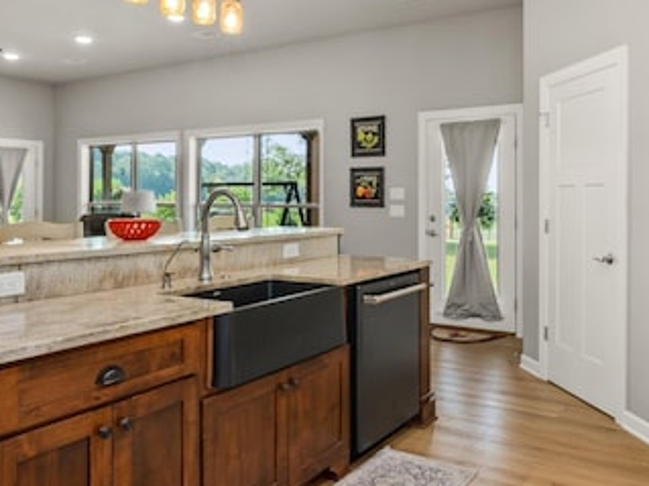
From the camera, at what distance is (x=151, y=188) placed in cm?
781

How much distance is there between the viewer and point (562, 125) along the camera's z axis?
143 inches

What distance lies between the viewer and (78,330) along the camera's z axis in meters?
1.72

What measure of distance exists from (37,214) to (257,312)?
7462 millimetres

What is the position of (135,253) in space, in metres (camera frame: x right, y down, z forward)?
(-0.75, 0.03, 2.53)

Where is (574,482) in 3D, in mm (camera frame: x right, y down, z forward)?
(1089, 1033, 2561)

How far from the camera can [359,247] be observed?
19.8ft

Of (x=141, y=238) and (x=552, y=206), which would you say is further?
(x=552, y=206)

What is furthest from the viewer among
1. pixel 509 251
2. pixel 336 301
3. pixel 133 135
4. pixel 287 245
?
pixel 133 135

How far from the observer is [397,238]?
18.8ft

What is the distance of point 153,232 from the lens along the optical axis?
2.71m

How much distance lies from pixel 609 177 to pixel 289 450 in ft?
7.30

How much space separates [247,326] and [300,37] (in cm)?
463

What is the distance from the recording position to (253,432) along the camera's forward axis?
223 cm

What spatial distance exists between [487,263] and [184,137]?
13.1 feet

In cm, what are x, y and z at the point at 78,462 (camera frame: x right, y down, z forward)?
(-63, 57, 171)

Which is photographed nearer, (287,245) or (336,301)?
(336,301)

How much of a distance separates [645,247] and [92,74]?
7259mm

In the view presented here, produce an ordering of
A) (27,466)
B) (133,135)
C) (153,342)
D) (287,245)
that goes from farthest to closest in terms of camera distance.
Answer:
1. (133,135)
2. (287,245)
3. (153,342)
4. (27,466)

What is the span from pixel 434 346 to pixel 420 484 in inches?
94.5

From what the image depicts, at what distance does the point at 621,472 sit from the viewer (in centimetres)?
263

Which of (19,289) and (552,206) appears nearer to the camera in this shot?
(19,289)

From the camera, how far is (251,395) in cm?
221
